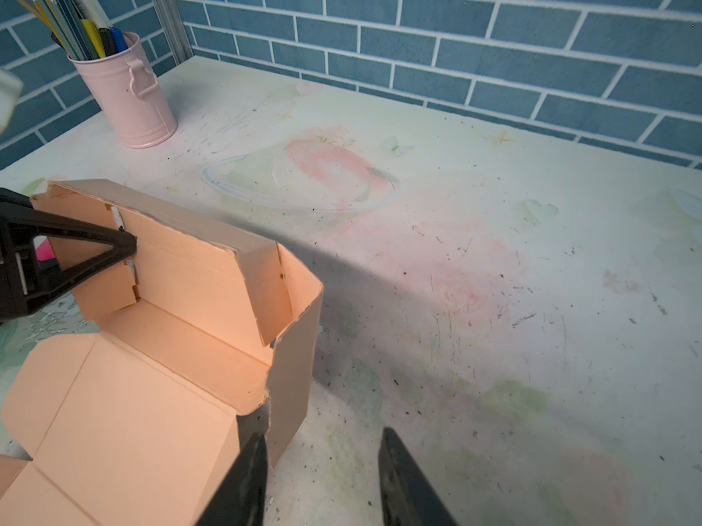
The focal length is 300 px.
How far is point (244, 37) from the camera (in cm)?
60.2
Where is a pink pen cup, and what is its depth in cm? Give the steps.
Pixel: (119, 77)
Endpoints: (101, 108), (157, 80)
Span in pixels = √((157 - 101)² + (108 - 80)²) = 63 px
Real span ≈ 9.0 cm
Distance = focal length · real span / span in pixels = 300 · 9.0 / 63 = 42.9 cm
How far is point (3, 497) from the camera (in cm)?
21.6
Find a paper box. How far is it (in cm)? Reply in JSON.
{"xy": [134, 410], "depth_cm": 20.3}
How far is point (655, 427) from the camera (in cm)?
22.2
